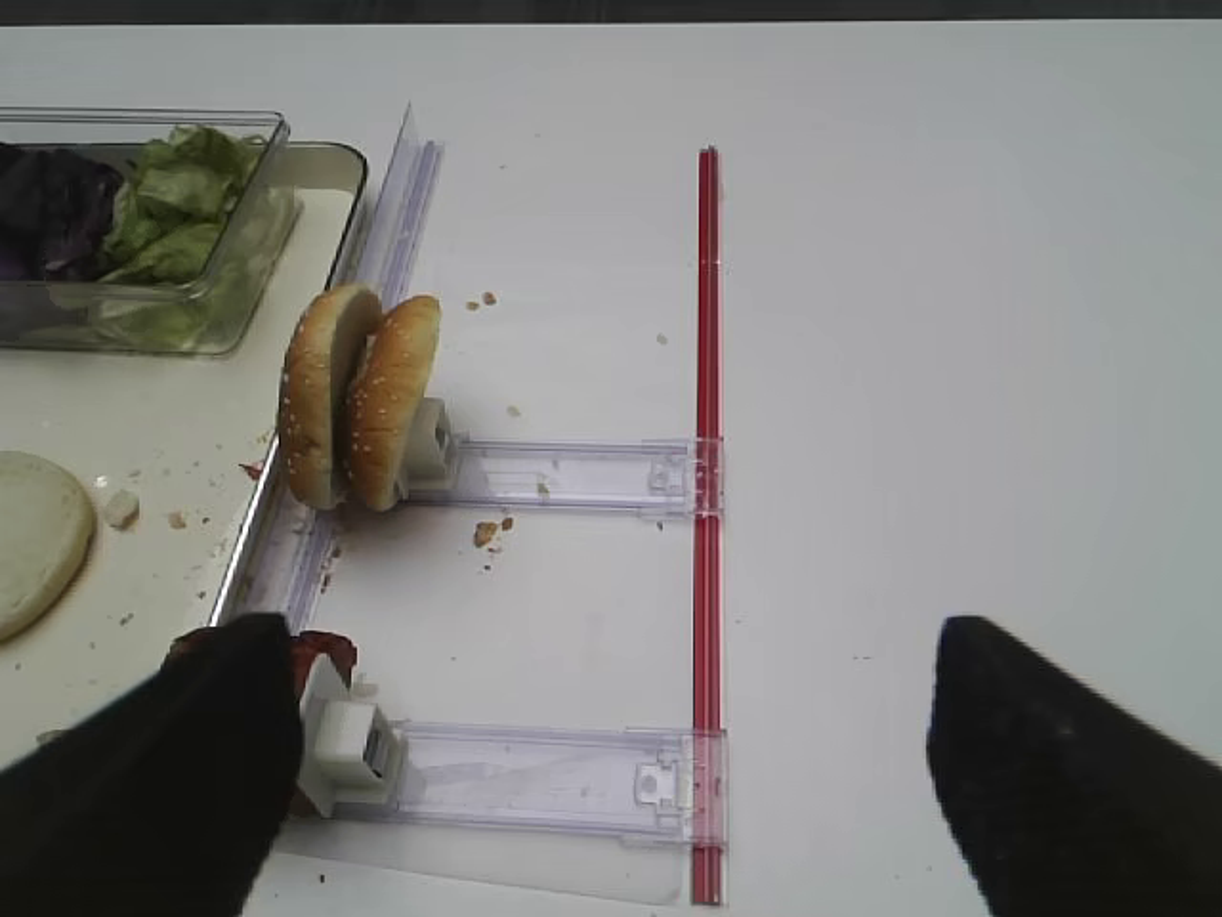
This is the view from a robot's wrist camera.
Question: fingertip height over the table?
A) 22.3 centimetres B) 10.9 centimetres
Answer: A

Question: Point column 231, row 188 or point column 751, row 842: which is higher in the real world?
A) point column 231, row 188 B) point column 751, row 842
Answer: A

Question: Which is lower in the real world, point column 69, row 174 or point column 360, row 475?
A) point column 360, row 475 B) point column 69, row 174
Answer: B

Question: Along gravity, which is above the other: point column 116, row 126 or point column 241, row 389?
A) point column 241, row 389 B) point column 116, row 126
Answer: B

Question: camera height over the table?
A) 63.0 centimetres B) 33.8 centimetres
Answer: B

